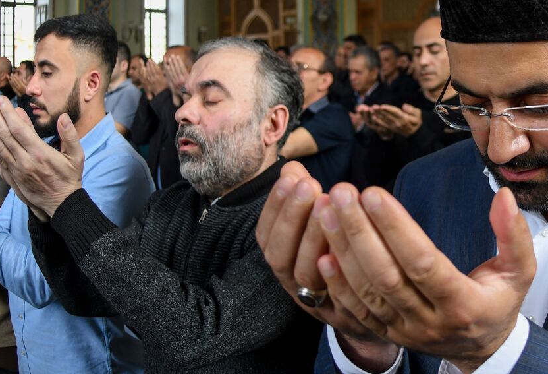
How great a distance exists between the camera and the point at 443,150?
4.54 feet

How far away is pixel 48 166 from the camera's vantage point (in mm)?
1481

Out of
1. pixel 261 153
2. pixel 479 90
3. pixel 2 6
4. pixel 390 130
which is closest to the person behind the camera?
pixel 479 90

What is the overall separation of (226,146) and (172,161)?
9.56 feet

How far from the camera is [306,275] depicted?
0.84m

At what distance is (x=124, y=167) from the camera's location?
2098 mm

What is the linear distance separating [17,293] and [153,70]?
12.8 feet

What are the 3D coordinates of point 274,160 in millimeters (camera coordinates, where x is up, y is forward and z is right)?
(67, 1866, 2)

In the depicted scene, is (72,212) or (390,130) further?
(390,130)

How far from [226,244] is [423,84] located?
8.25ft

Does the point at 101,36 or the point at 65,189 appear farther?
the point at 101,36

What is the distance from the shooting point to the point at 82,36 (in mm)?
2343

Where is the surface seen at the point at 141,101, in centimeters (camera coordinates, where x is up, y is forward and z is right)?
(63, 534, -97)

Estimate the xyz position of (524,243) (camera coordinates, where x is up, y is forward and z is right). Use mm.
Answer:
(-57, 752, 256)

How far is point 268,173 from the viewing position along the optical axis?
1.78m

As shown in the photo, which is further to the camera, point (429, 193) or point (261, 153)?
point (261, 153)

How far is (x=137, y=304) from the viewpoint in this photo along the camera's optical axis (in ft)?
4.55

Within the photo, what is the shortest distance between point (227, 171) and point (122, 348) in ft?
2.32

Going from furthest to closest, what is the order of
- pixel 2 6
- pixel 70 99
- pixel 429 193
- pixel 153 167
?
pixel 2 6 > pixel 153 167 > pixel 70 99 > pixel 429 193

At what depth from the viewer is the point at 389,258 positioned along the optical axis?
0.74 m

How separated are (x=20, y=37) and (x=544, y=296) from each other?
1257 centimetres

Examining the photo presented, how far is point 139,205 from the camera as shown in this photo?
2.12 metres

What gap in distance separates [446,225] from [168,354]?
0.59m
